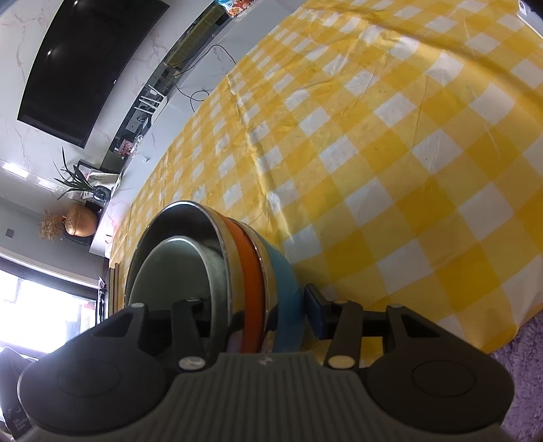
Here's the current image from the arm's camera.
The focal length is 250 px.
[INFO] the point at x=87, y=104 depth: 127.6 centimetres.
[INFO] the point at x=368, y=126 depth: 18.9 centimetres.
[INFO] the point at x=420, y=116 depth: 15.4 centimetres.
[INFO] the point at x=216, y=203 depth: 31.8 centimetres.
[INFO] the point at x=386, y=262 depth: 14.8 centimetres.
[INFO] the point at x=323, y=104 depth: 23.5 centimetres.
